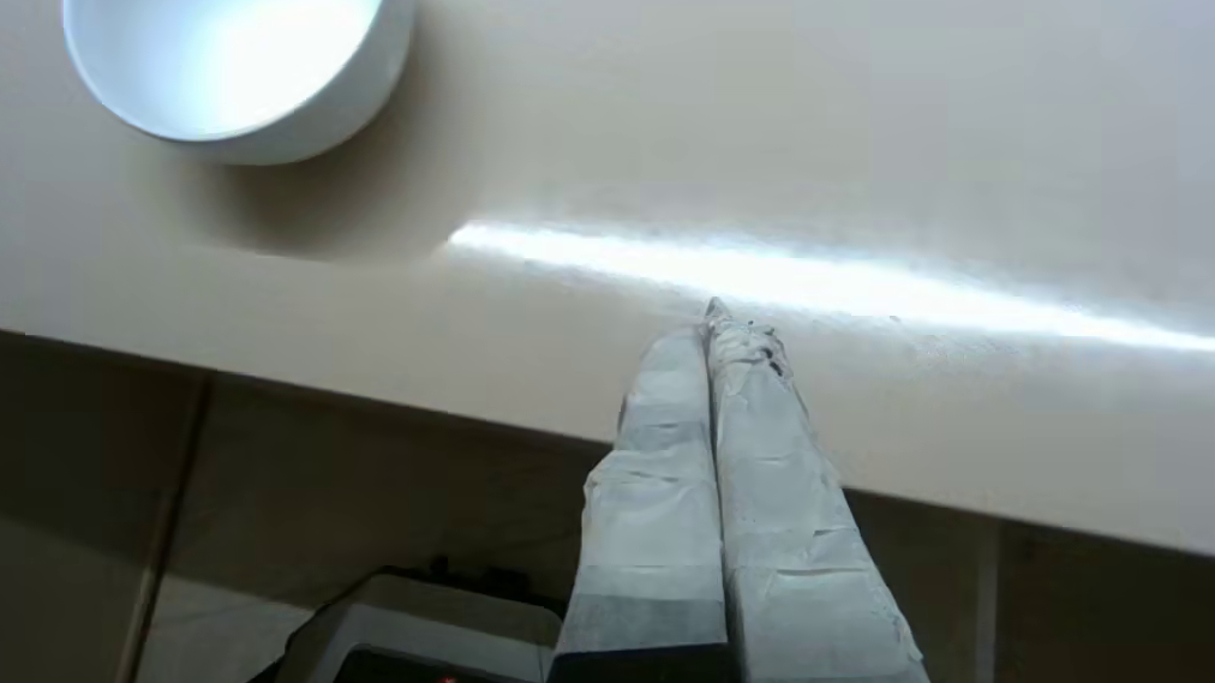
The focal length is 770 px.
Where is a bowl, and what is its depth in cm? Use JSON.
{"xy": [237, 45], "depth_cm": 28.7}
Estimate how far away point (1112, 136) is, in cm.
25.3
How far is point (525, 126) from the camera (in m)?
0.28
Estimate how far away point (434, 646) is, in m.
0.91
